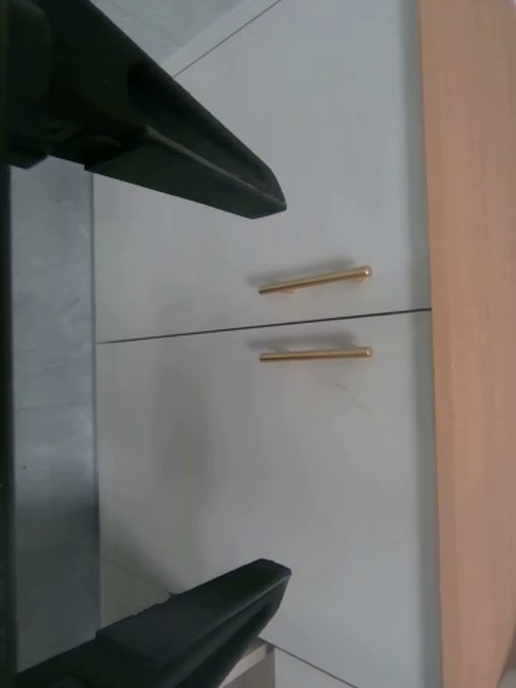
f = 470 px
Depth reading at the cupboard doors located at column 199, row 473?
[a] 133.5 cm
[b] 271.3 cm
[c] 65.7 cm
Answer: c
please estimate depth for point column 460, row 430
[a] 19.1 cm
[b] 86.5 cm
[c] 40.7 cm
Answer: c
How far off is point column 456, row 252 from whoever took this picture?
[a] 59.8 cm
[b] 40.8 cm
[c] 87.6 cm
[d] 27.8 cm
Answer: b
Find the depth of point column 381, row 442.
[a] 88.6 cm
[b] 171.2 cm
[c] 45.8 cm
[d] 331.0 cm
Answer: c
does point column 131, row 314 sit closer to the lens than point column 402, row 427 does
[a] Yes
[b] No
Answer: b
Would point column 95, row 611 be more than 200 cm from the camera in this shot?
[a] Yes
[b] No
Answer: b
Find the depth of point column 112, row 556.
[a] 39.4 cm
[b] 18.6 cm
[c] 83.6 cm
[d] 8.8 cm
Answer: c
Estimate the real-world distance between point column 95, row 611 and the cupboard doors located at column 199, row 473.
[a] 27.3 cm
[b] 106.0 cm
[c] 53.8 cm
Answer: c
